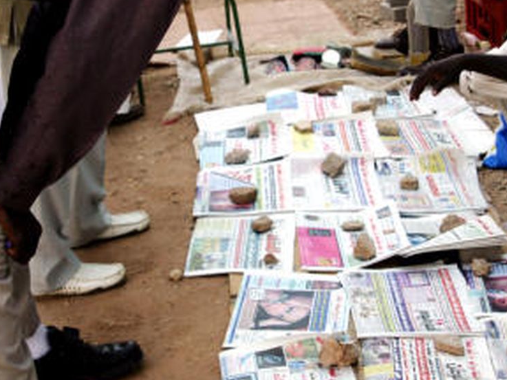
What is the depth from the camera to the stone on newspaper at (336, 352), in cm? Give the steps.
Opposite edges: (318, 352), (360, 352)
True size across the line of sight ≈ 10.8 cm
Size in the image = 360 - 318 = 42 px
Focal length ≈ 890 px
Depth = focal length * true size / size in the image = 890 * 10.8 / 42 = 228.9 cm
